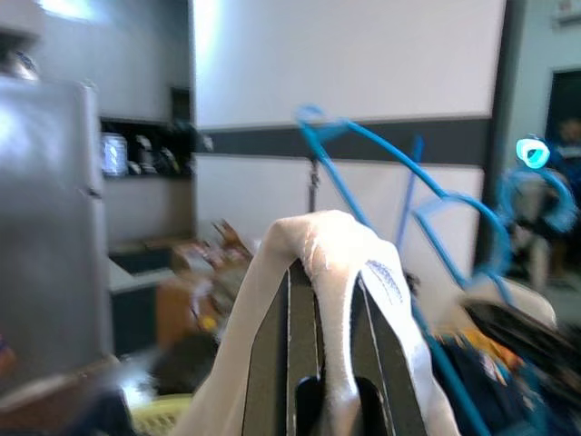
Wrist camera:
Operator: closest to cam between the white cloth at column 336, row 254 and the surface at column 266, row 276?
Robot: The white cloth at column 336, row 254.
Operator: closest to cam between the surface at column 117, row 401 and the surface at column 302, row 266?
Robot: The surface at column 302, row 266.
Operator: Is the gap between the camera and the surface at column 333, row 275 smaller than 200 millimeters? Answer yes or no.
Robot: Yes.
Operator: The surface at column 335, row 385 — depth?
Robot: ~68 millimeters.
